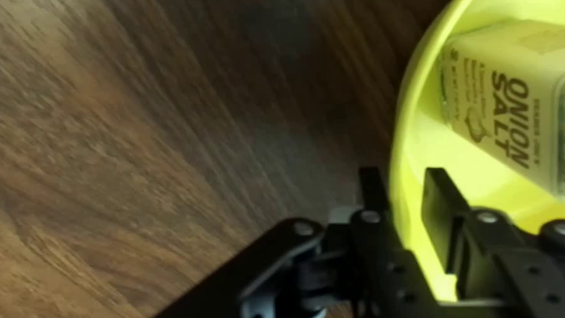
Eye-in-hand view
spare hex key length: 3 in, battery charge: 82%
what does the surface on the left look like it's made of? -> It looks like wood, or something with a wood-grain finish.
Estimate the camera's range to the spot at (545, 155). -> 132mm
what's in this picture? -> A wrist-camera view of black gripper fingers at the rim of a yellow container with onion salt in it, over a brown wood-grain surface.
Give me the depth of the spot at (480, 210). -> 129mm
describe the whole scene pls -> A black gripper is at the bottom of the view, with its fingers on either side of the rim of a bright yellow round container. A container labelled onion salt is lying inside it. The rest of the view is a dark brown wood-grain surface.
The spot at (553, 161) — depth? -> 130mm
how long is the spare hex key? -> 3 in
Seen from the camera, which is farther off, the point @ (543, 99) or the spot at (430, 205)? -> The spot at (430, 205)
